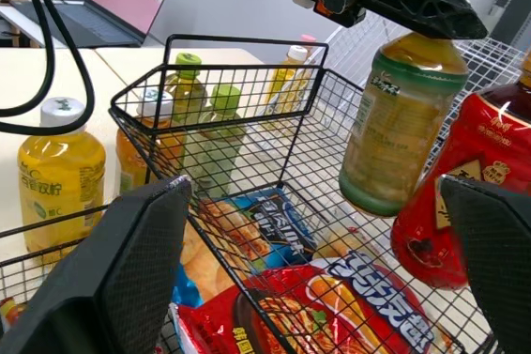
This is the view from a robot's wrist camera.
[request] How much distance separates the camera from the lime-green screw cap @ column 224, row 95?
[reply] 39.3 centimeters
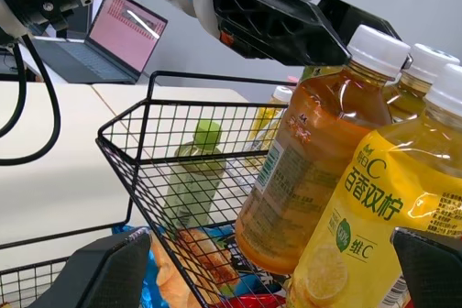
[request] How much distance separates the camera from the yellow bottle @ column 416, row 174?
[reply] 14.7 centimeters
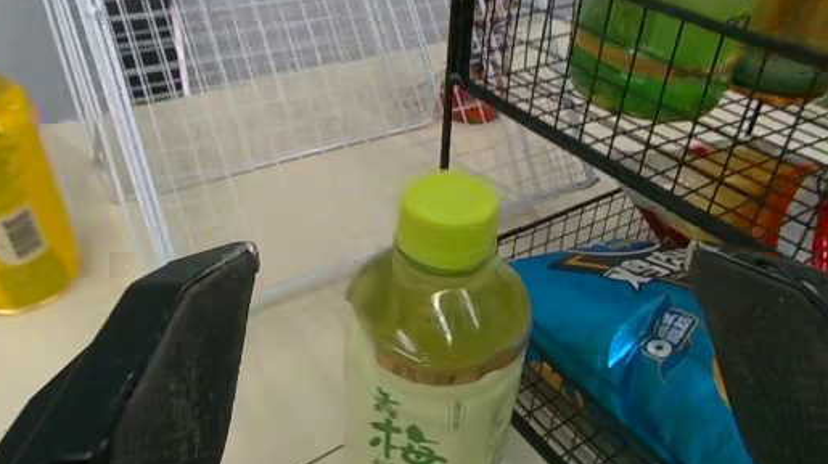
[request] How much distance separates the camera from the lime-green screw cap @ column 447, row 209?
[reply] 18.4 centimeters
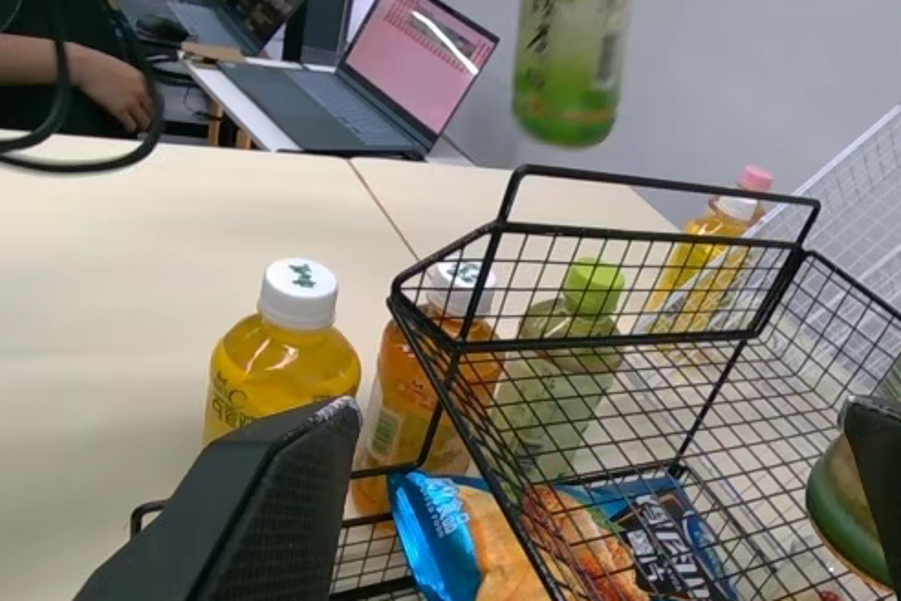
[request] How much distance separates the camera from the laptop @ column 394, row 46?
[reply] 124.0 centimeters
